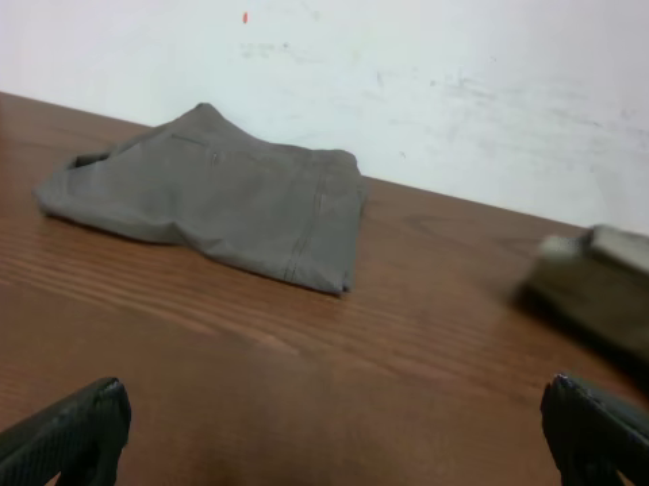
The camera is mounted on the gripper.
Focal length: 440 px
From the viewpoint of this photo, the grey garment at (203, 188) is 16.2 inches away.
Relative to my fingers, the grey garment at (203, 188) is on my left.
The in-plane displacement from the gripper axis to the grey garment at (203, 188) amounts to 4.9 inches left and 2.4 inches down.
